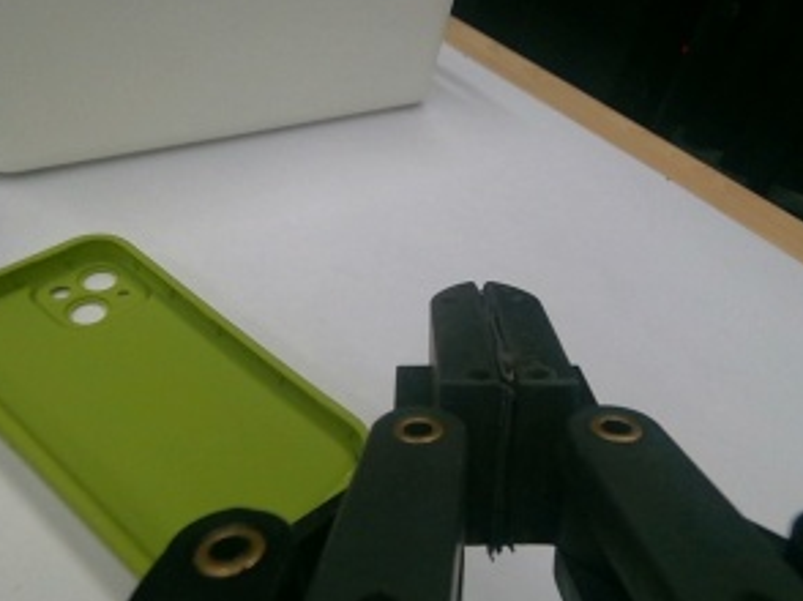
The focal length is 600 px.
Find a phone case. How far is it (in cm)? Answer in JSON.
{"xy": [157, 416], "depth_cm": 19.8}
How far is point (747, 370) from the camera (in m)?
0.274
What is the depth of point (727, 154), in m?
1.903
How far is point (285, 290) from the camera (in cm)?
25.6
